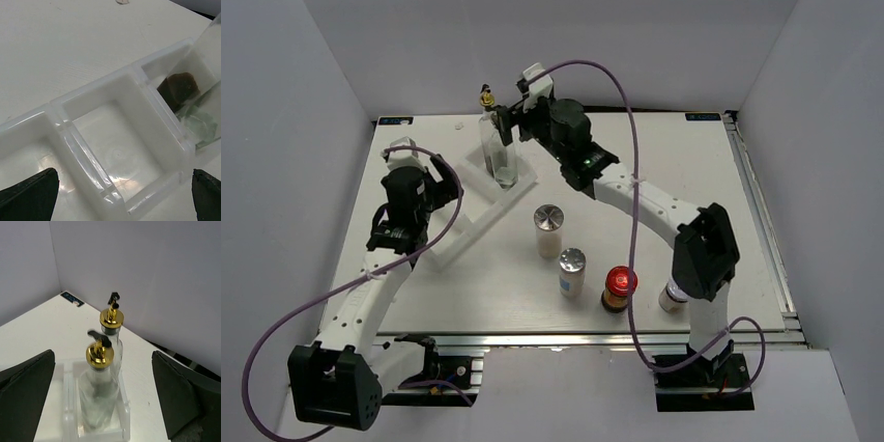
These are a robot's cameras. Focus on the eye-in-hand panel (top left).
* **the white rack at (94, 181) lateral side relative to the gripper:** left
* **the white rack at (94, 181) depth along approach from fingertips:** 5.9 cm
